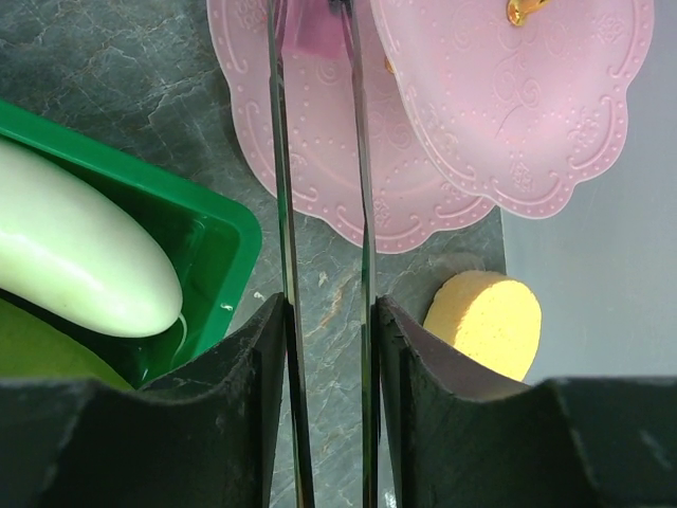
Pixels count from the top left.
Q: Taking the point where the gripper's fingers meet when closed as the origin, give the x, y, z location of the yellow sponge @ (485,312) in centimetres along the camera axes, x right, y down, z forward.
A: (11.9, 2.8, 17.7)
